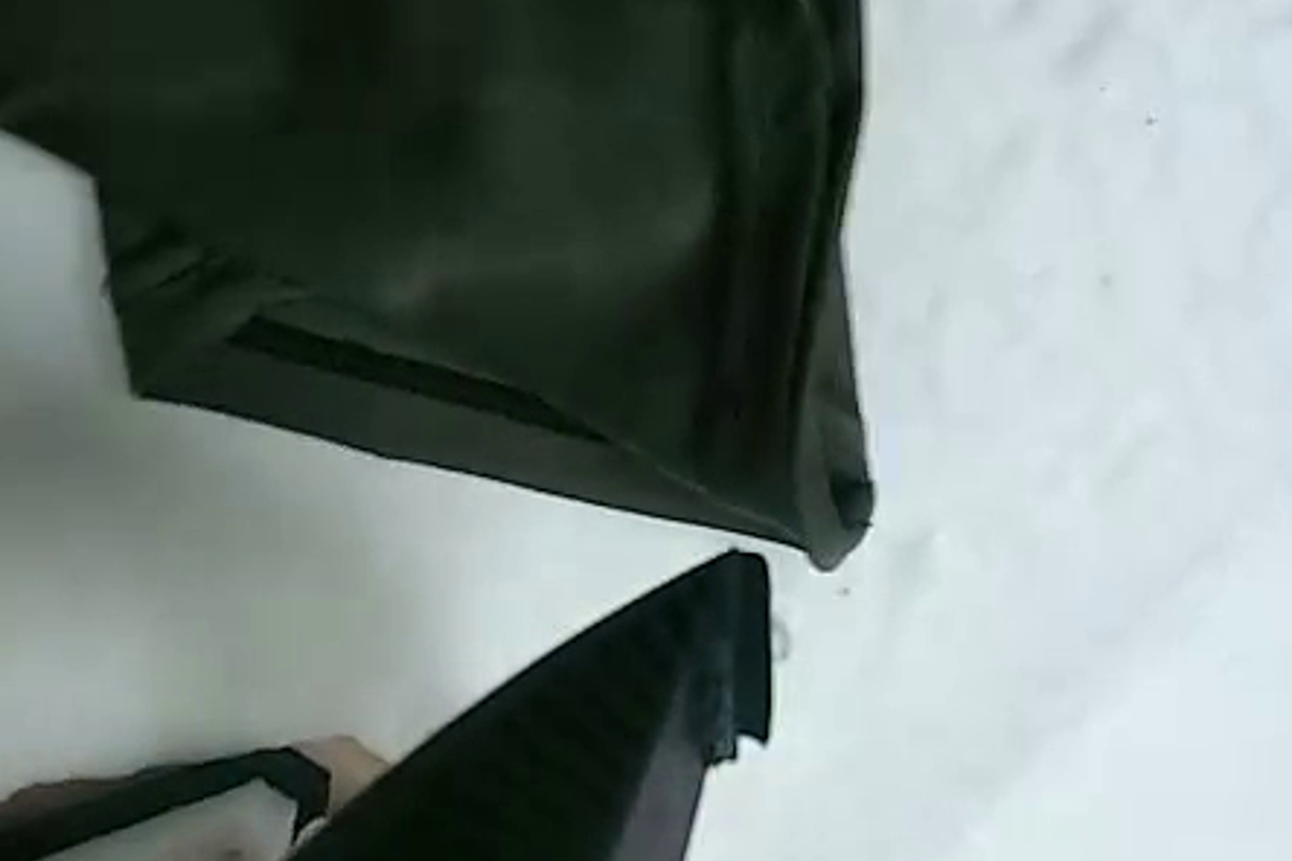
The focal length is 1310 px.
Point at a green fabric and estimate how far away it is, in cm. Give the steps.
Position in the image: (437, 33)
Endpoints: (33, 141), (854, 141)
Apparent size = 854 − 33 = 821 px
Real size ≈ 13.1 cm
Depth = focal length × real size / apparent size = 1310 × 13.1 / 821 = 20.9 cm
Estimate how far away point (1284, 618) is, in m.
0.26
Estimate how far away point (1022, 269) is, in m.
0.23
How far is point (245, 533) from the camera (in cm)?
23.2
